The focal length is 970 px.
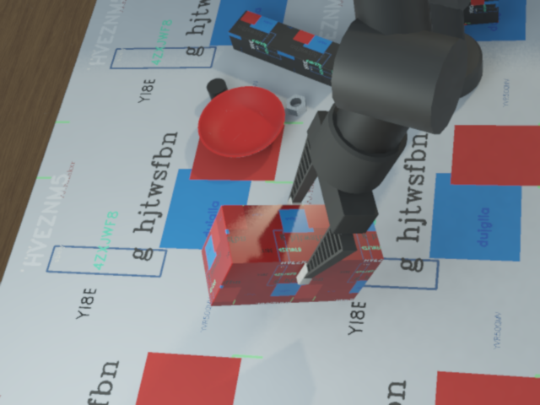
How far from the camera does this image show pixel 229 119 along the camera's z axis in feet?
4.438

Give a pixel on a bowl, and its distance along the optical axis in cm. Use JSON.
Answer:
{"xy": [241, 121], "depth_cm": 134.6}

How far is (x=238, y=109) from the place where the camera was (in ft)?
4.452

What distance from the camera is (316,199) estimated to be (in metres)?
1.255

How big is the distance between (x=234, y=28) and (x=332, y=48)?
6.09 inches

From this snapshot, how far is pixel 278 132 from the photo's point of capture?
4.257ft

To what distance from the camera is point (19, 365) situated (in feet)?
3.959

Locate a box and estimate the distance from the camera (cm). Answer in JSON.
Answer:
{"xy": [284, 46], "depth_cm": 136.0}

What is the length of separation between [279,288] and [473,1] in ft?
1.797

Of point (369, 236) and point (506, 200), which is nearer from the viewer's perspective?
point (369, 236)

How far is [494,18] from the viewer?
1350mm

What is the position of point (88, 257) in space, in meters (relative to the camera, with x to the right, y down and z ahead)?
(-0.238, 0.072, 1.276)

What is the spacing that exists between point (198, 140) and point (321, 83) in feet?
0.619

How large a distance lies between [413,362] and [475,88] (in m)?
0.403

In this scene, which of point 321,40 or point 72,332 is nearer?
point 72,332

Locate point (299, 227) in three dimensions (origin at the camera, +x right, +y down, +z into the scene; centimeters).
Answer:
(3.0, 2.6, 100.9)

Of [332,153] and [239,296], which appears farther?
[239,296]

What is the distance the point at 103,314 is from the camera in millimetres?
1224

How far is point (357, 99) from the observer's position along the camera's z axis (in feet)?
2.582
